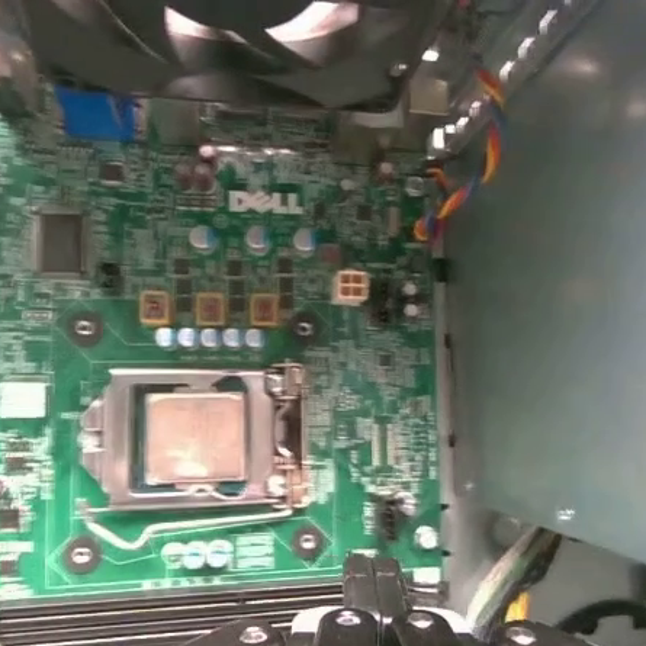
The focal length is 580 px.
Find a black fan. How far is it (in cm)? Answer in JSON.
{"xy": [237, 51], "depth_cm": 15.6}
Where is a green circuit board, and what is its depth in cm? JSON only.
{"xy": [158, 296], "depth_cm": 19.4}
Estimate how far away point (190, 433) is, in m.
0.191
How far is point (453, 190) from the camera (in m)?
0.218
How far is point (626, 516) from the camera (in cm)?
12.5
